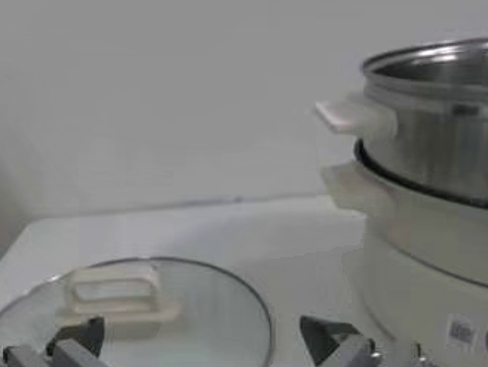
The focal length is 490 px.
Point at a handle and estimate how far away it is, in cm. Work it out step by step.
Pixel: (359, 118)
Edges: (319, 117), (396, 117)
Size in the image = 396 - 319 = 77 px
Real size ≈ 5.5 cm
Distance from the camera = focal length × real size / size in the image = 490 × 5.5 / 77 = 35.0 cm
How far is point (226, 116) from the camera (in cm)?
69.0
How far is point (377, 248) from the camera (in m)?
0.401
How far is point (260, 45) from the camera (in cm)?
65.0
